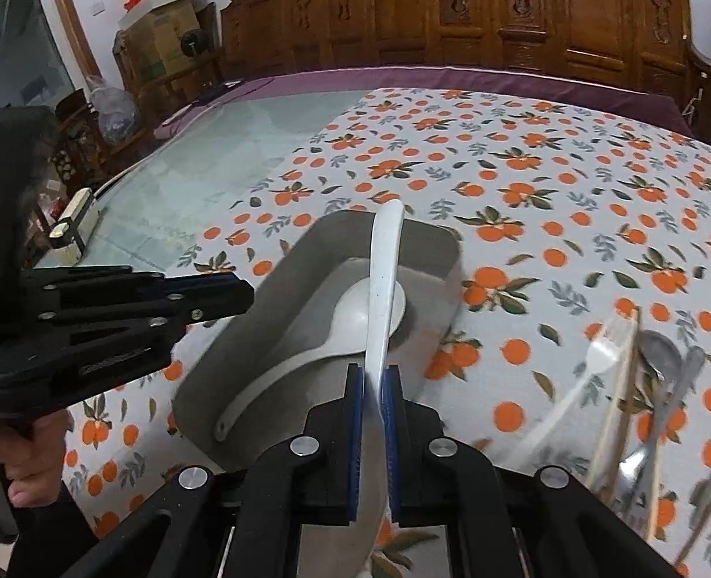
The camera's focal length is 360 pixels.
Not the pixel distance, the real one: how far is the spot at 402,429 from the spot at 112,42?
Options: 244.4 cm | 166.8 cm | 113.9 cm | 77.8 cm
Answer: 244.4 cm
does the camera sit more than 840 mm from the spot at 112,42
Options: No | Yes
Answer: Yes
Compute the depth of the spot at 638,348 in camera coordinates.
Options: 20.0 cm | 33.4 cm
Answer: 20.0 cm
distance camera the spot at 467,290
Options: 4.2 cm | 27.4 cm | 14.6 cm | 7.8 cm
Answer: 27.4 cm
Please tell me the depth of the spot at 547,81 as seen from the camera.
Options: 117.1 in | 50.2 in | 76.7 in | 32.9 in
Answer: 32.9 in
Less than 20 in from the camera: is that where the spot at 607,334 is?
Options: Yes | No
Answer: Yes
